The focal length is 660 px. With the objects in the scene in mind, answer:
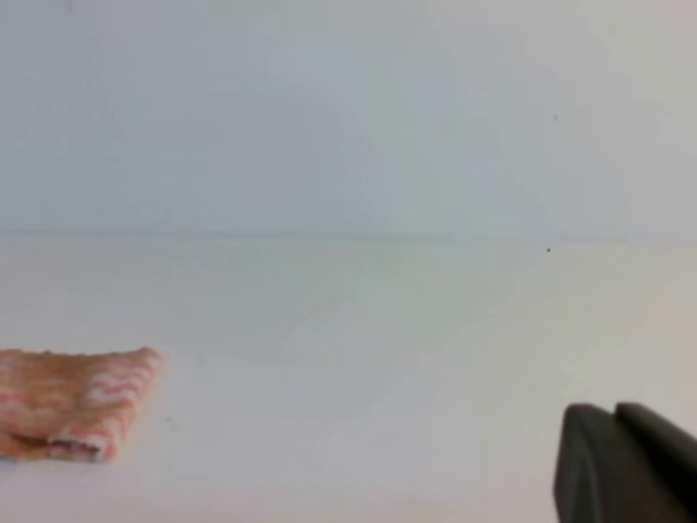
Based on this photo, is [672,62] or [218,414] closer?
[218,414]

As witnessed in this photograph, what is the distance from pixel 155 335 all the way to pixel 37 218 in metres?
0.236

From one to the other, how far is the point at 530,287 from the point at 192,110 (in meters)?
0.319

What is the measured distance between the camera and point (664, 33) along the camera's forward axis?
0.567 metres

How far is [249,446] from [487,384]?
15.6 cm

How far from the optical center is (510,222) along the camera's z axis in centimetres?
63.8

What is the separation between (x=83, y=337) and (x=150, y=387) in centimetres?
7.4

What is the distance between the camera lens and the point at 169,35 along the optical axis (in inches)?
21.35

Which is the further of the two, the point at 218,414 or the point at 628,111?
the point at 628,111

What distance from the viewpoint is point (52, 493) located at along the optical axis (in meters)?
0.321

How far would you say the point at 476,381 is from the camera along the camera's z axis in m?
0.419

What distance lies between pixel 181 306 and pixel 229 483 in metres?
0.179

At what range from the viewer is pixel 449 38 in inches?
21.89

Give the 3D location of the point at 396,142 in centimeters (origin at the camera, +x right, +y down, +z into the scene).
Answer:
(5.4, -12.5, 59.8)

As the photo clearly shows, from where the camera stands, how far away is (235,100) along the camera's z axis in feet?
1.853

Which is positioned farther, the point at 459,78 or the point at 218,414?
the point at 459,78

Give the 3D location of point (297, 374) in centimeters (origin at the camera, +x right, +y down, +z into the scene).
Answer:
(-2.5, 5.9, 41.9)

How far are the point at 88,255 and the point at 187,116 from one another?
14.4cm

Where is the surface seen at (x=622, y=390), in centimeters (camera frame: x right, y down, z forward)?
(17.8, 6.8, 41.7)

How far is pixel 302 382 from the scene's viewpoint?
411 mm

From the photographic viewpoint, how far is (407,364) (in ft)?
1.422
